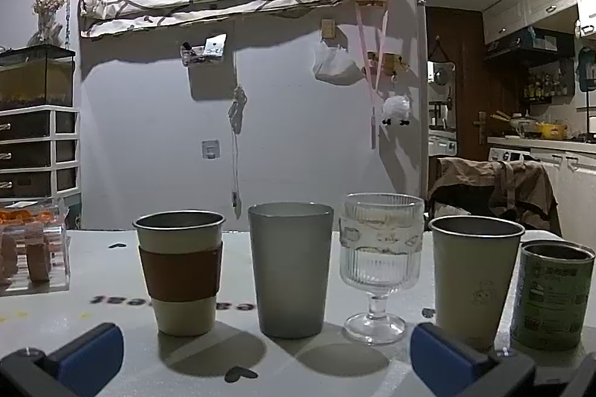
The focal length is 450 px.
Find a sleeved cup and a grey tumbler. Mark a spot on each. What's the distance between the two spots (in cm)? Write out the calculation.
Sleeved cup: at (180, 271), depth ~ 36.7 cm
Grey tumbler: at (291, 268), depth ~ 36.3 cm
Offset across the image ~ 9.2 cm
Depth offset = 36.7 - 36.3 = 0.4 cm
Total distance = sqrt(offset across the image**2 + depth offset**2) = sqrt(9.2**2 + 0.4**2) = 9.2 cm
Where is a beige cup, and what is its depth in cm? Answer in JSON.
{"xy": [474, 280], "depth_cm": 32.1}
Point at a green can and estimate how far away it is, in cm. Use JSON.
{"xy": [552, 295], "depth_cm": 31.3}
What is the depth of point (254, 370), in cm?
32.9
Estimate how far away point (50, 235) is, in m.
0.51
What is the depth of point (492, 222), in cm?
36.2
